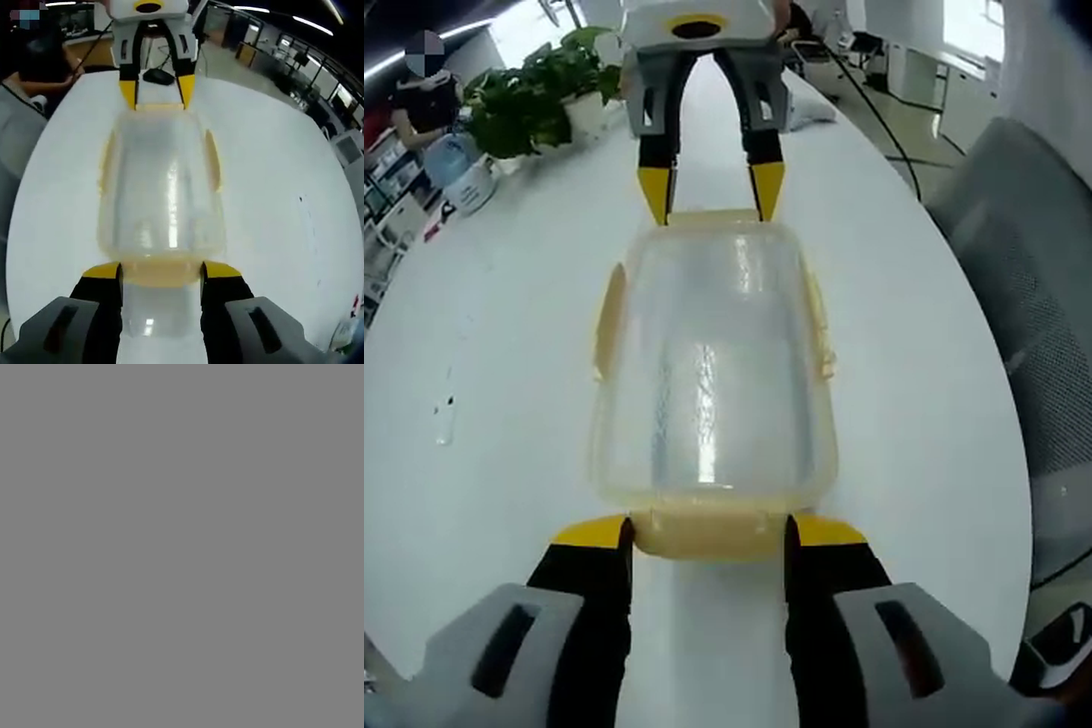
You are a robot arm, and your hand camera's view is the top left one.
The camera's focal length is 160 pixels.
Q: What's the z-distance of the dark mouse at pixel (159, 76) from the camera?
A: I'd say 39.8 centimeters.
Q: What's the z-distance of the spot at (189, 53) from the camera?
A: I'd say 14.5 centimeters.
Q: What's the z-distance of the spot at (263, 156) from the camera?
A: I'd say 33.7 centimeters.
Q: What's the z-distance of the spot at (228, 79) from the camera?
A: I'd say 250.6 centimeters.
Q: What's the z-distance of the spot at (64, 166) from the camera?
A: I'd say 22.1 centimeters.
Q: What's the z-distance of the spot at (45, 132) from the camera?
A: I'd say 24.8 centimeters.
